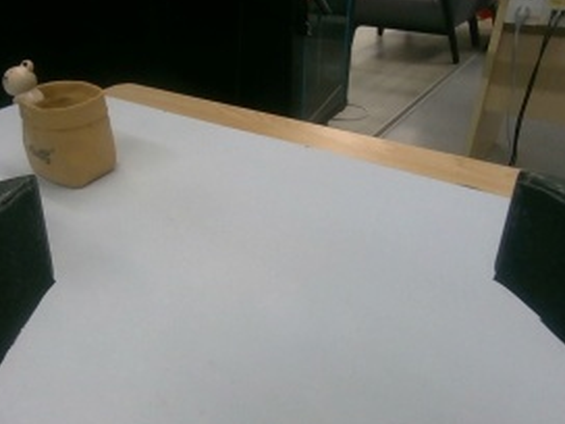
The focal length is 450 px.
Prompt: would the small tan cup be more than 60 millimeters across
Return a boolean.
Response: True

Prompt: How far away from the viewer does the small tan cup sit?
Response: 382 millimeters.

